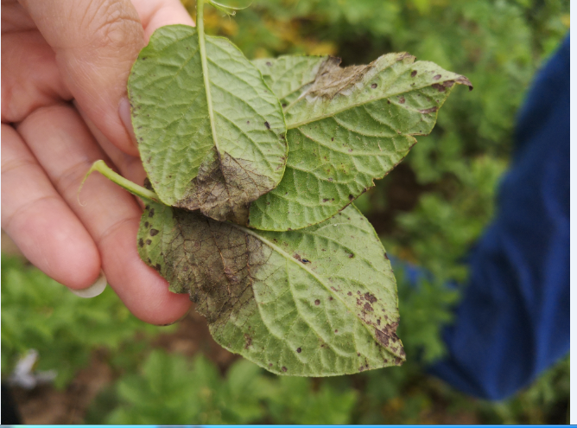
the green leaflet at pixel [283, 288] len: 75 mm
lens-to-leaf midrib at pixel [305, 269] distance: 164 mm
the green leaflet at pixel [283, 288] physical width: 39 mm
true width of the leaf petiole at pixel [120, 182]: 3 mm
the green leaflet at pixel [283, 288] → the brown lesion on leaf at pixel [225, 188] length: 32 mm
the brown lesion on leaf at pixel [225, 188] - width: 27 mm
